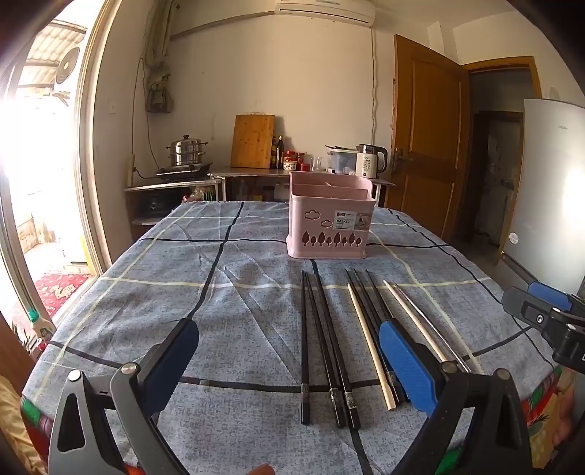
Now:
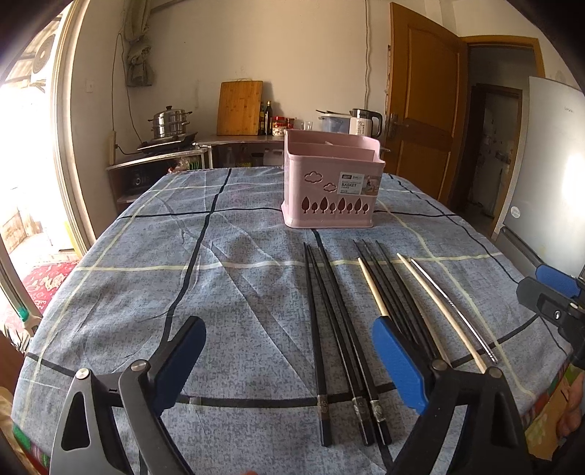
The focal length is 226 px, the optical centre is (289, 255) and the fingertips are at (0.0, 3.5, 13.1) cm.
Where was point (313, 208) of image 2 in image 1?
[312, 241]
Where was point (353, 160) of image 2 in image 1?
[347, 200]
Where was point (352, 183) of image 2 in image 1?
[346, 219]
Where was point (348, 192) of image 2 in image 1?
[343, 227]
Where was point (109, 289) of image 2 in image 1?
[134, 297]
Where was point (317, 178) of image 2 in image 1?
[315, 215]
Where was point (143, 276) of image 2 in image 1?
[166, 289]
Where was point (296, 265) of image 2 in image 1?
[294, 288]
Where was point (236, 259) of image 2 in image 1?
[245, 281]
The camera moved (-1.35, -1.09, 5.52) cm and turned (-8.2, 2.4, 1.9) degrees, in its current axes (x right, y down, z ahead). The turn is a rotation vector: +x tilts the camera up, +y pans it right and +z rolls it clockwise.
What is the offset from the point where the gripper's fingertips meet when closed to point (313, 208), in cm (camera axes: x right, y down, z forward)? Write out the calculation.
Same point in image 1: (312, 241)
Lens distortion: too large to triangulate
Estimated depth ≈ 33.1 cm
Right of the camera ≈ 3.6 cm
Down from the camera ≈ -7.2 cm
Offset = (right, down, depth) - fingertips = (3.6, -7.2, 33.1) - (0.0, 3.5, 13.1) = (3.6, -10.7, 20.0) cm
If I closed now, would that point be between the fingertips? no
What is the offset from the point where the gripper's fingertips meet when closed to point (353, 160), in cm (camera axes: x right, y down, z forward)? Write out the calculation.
Same point in image 1: (347, 200)
Lens distortion: too large to triangulate
Estimated depth ≈ 28.5 cm
Right of the camera ≈ 8.8 cm
Down from the camera ≈ -13.3 cm
Offset = (right, down, depth) - fingertips = (8.8, -13.3, 28.5) - (0.0, 3.5, 13.1) = (8.8, -16.8, 15.4) cm
If I closed now, would that point be between the fingertips? no
